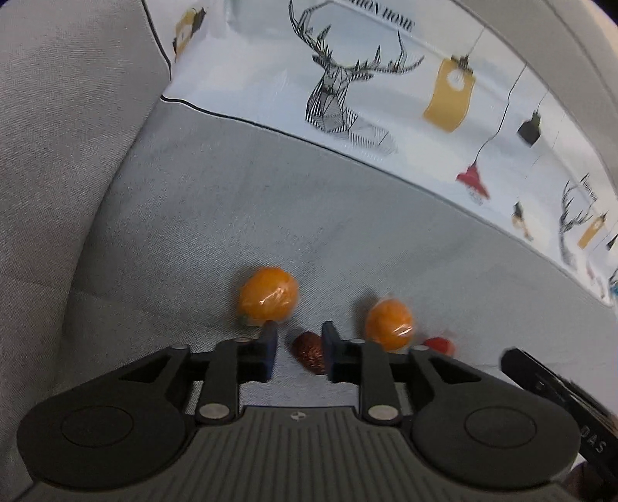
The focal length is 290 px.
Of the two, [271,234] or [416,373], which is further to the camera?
[271,234]

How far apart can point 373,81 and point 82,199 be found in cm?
34.6

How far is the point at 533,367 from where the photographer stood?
0.133 meters

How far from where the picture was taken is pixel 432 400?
2.49 inches

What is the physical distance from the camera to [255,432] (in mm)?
54

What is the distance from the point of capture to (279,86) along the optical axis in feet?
0.987

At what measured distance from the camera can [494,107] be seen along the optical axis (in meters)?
0.321

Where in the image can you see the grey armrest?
(58,155)

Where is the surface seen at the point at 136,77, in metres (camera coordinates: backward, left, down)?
(-0.159, 0.125, -0.137)

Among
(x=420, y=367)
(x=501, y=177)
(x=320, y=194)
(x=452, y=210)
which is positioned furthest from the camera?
(x=501, y=177)

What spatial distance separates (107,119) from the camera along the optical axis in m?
0.146

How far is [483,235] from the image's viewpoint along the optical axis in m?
0.338

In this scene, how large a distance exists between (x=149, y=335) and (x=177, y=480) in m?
0.147

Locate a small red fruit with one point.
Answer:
(438, 344)

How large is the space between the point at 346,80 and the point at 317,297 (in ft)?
0.897

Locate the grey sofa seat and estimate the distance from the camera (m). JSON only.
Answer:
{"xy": [270, 216], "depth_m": 0.232}

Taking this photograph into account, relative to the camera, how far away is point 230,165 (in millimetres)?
239

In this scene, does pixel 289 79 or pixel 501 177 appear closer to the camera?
pixel 289 79

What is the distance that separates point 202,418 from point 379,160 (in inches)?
12.71

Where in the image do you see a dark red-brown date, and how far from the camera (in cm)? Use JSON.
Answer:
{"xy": [308, 353], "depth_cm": 18.4}

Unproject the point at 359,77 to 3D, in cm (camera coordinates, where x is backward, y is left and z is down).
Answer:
(-30.9, -7.4, -22.9)
